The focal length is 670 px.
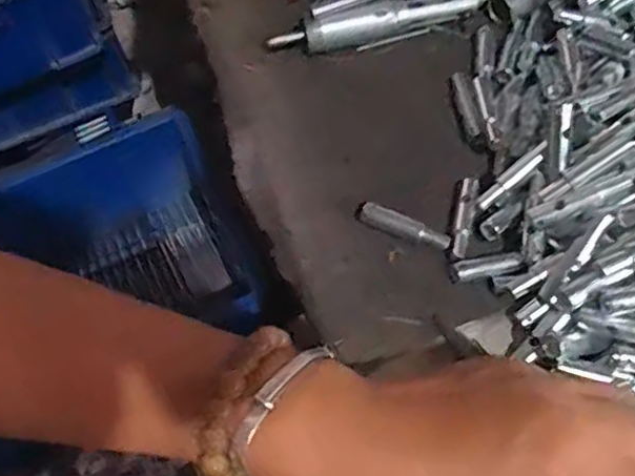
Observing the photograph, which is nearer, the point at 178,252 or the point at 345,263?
the point at 345,263

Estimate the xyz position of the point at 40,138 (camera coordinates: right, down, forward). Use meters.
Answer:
(-0.412, -0.148, 0.999)

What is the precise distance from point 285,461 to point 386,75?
0.260m

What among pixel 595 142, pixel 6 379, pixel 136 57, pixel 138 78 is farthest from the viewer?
pixel 136 57

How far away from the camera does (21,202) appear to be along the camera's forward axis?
703mm

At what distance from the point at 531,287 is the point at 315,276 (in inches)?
4.35

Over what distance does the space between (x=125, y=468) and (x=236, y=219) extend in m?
0.417

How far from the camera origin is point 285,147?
1.292 feet

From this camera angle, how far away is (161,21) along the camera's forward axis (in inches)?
51.00

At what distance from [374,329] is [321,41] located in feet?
0.630

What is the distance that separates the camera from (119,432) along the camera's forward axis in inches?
11.14

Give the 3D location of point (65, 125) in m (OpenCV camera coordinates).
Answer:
(-0.375, -0.167, 1.002)

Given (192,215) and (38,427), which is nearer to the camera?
(38,427)

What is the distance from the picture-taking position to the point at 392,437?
25.4cm

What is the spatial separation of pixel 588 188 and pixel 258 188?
6.89 inches

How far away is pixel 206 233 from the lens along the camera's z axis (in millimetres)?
754

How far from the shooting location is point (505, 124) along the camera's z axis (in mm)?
397

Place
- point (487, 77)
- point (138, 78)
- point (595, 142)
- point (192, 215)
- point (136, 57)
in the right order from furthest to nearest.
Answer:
point (136, 57) > point (138, 78) > point (192, 215) > point (487, 77) > point (595, 142)

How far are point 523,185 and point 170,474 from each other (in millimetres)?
300

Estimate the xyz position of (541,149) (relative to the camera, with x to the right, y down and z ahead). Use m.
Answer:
(0.119, -0.047, 0.362)

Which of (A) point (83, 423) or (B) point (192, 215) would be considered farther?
(B) point (192, 215)

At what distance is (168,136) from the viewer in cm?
70.6

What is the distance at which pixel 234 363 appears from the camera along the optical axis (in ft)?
0.878
